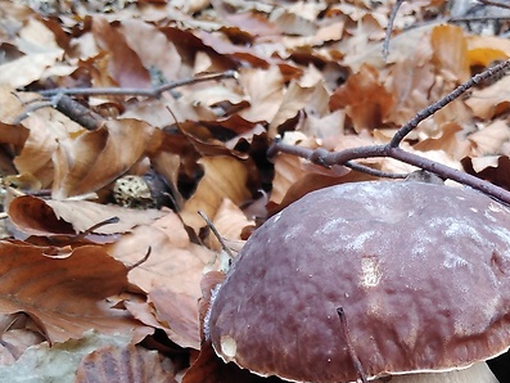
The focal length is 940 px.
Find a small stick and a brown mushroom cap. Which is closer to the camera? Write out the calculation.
Small stick: pixel (135, 89), depth ~ 48.3 cm
Brown mushroom cap: pixel (383, 283), depth ~ 24.9 cm
Compare the depths: 24.9 < 48.3
Answer: brown mushroom cap
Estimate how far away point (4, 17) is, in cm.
55.2
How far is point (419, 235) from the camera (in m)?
0.257
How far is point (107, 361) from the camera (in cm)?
30.6
